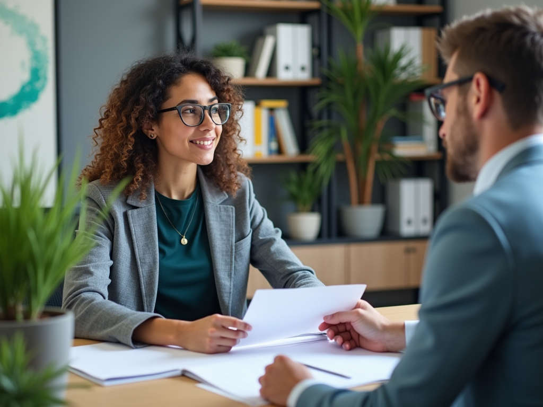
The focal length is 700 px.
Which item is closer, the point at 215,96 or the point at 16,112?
the point at 215,96

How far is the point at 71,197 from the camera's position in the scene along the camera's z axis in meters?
0.96

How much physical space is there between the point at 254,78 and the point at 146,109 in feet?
6.04

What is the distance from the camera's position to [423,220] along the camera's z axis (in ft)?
13.8

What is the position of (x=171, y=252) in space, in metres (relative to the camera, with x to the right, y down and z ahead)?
(-0.28, 0.14, 1.97)

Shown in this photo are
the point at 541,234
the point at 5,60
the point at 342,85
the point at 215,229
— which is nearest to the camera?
the point at 541,234

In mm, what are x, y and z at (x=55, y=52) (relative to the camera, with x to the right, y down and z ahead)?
(-1068, -750, 3443)

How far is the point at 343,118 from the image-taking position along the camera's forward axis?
4305mm

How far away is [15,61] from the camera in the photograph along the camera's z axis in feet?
11.2

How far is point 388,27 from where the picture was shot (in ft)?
14.2

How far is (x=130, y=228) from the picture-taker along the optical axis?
6.15 feet

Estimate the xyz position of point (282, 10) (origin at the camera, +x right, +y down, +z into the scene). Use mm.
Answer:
(65, -1110, 3992)

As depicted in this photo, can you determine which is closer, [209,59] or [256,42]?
[209,59]

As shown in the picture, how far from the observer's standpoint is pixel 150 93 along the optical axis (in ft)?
6.79

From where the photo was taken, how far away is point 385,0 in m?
4.12

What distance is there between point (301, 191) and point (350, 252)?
0.45 meters

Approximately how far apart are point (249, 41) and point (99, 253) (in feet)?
8.35

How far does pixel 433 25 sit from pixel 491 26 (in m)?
3.45

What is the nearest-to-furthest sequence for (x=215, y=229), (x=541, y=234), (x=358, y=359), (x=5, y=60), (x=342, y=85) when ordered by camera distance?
1. (x=541, y=234)
2. (x=358, y=359)
3. (x=215, y=229)
4. (x=5, y=60)
5. (x=342, y=85)

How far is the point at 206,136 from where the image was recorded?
6.74 ft

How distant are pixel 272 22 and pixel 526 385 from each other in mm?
3441

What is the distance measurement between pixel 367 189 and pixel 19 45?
79.9 inches

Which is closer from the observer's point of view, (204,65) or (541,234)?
(541,234)
